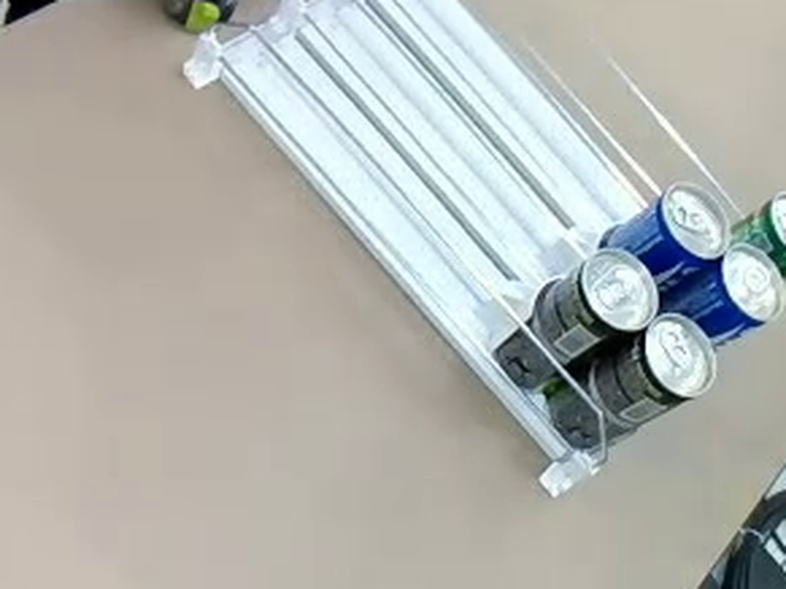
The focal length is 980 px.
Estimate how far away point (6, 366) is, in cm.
49.7
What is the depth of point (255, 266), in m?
0.59
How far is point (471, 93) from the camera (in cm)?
71.2
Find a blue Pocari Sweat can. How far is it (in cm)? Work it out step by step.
Position in the image: (679, 231)
Edges: (649, 208), (694, 269)
Size in pixels = sqrt((694 - 649)^2 + (269 - 208)^2) = 76 px
Real size ≈ 4.6 cm
Distance from the camera = focal length * real size / size in pixels = 980 * 4.6 / 76 = 59.3 cm
